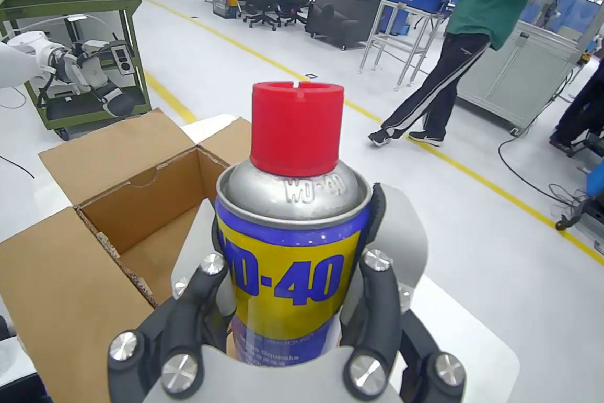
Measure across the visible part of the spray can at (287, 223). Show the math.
Physical size ≈ 5.5 cm
Endpoints: (217, 219), (362, 229)
Size in the image = √((362 - 217)² + (229 - 219)²) = 145 px
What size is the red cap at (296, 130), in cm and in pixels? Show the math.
Physical size ≈ 2.9 cm
Endpoints: (295, 176), (298, 87)
Size in the image = √((298 - 295)² + (176 - 87)²) = 89 px
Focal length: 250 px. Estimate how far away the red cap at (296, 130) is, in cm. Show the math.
Distance = focal length × physical size / size in the image = 250 × 2.9 / 89 = 8.1 cm
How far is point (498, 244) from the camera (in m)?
1.47
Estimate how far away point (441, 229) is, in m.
1.51
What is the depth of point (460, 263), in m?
1.34
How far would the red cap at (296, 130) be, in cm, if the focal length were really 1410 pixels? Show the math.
Distance = focal length × physical size / size in the image = 1410 × 2.9 / 89 = 45.9 cm
